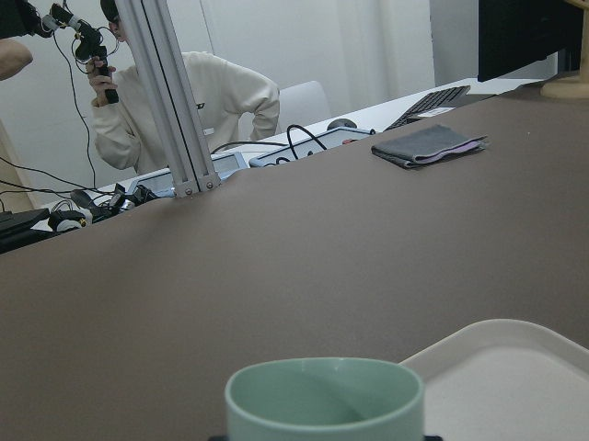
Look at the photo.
Which has the lower depth value, the spot at pixel (560, 180) or the spot at pixel (398, 389)? Tell me briefly.
Answer: It looks like the spot at pixel (398, 389) is nearer.
how far between the spot at pixel (560, 180) and the spot at pixel (208, 196)
Report lengths in cm. No need to be exact. Tell me briefly.
Answer: Looks like 45 cm.
Compute the depth of the spot at pixel (208, 196) in camera coordinates. Report lengths in cm. No need to be exact. Tell me briefly.
Answer: It's roughly 64 cm from the lens.
